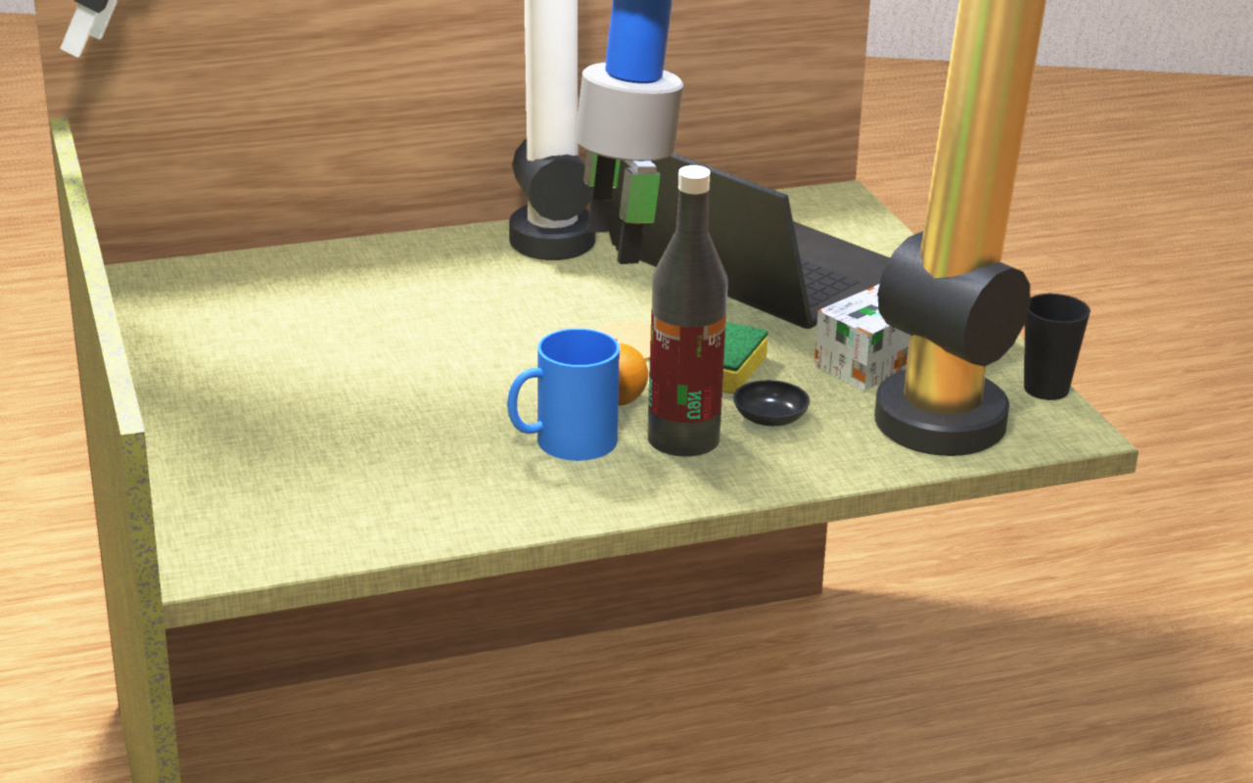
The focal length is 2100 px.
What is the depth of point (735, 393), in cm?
223.7
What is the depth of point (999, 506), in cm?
339.8
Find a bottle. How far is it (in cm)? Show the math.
Position in the image: (687, 330)
Edge pixels: (651, 310), (725, 312)
Apparent span = √((725 − 651)² + (312 − 310)²) = 74 px
Physical span ≈ 7.4 cm
Distance from the camera = focal length × physical span ÷ apparent span = 2100 × 7.4 ÷ 74 = 210.0 cm
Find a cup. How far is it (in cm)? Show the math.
Position in the image: (1052, 344)
Edge pixels: (1039, 397), (1063, 294)
Apparent span = √((1063 − 1039)² + (397 − 294)²) = 106 px
Physical span ≈ 11.5 cm
Distance from the camera = focal length × physical span ÷ apparent span = 2100 × 11.5 ÷ 106 = 227.8 cm
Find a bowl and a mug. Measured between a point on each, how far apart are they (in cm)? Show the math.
Bowl: pixel (770, 402), depth ≈ 226.0 cm
Mug: pixel (573, 394), depth ≈ 211.7 cm
Offset in the image plane ≈ 20.9 cm
Depth offset = 226.0 − 211.7 = 14.3 cm
Distance = √(offset in the image plane² + depth offset²) = √(20.9² + 14.3²) = 25.3 cm
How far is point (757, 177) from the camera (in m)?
2.792
